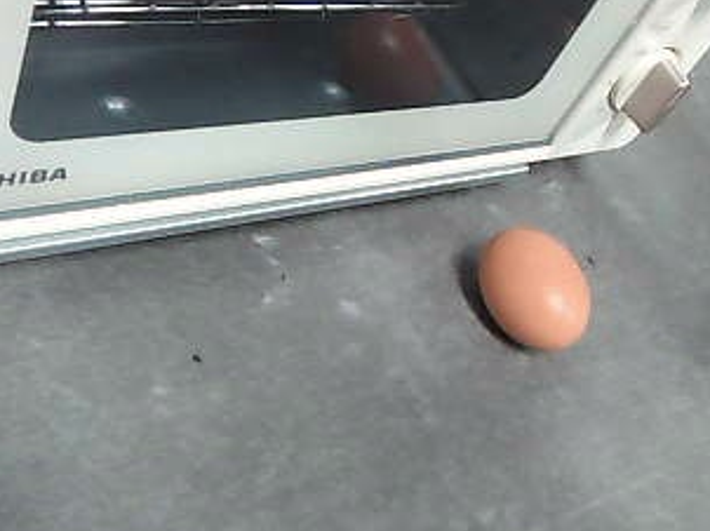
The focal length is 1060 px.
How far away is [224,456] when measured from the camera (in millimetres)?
374

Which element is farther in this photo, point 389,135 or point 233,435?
point 389,135

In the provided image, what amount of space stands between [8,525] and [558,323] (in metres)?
0.230

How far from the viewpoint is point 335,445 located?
15.52 inches

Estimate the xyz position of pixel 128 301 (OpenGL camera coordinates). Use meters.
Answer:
(-0.082, -0.014, -0.399)

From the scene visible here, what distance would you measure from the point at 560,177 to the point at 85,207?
0.269m

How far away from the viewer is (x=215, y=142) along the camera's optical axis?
0.377 metres

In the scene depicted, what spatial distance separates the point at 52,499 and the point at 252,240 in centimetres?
14.1

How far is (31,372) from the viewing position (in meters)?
0.367

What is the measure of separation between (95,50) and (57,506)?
5.52 inches

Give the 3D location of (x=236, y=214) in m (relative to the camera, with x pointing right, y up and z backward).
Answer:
(-0.045, 0.019, -0.417)

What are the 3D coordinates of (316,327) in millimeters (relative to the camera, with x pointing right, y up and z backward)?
(-15, -25, -426)

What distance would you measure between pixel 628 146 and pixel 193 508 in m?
0.348

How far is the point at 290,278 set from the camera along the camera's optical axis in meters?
0.437

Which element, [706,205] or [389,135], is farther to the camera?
[706,205]

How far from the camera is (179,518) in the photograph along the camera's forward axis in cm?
35.3

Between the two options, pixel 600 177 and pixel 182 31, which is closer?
pixel 182 31

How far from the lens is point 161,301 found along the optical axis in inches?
15.95

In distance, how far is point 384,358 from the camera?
43.0 cm

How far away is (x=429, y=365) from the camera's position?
17.20 inches

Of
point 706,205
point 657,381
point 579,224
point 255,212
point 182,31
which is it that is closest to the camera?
point 182,31

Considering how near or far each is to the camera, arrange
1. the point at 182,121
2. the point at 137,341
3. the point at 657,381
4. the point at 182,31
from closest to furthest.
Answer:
the point at 182,31 < the point at 182,121 < the point at 137,341 < the point at 657,381

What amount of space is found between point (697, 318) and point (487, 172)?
0.133m
